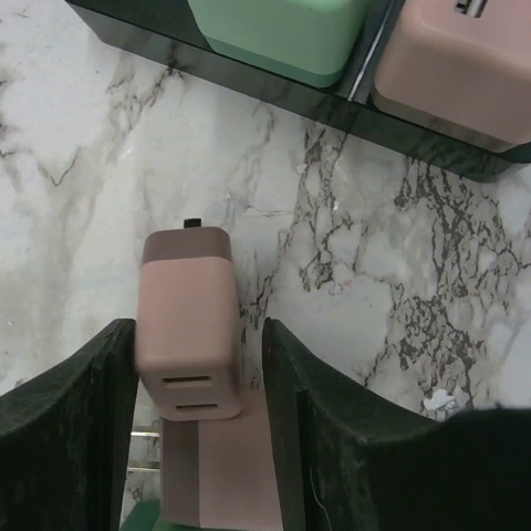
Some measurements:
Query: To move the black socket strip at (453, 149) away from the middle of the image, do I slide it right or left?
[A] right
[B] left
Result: A
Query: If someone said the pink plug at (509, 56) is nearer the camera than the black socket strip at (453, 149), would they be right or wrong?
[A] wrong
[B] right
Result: B
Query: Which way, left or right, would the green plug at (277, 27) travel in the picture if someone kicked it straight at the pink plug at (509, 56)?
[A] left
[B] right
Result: B
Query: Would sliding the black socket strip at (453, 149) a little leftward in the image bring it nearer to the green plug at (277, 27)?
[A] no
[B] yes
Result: B
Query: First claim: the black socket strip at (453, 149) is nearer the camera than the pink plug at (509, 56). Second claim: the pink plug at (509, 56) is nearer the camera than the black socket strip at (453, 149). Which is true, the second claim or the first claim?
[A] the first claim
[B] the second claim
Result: B
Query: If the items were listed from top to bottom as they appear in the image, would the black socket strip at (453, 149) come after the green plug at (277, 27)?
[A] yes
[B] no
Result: A
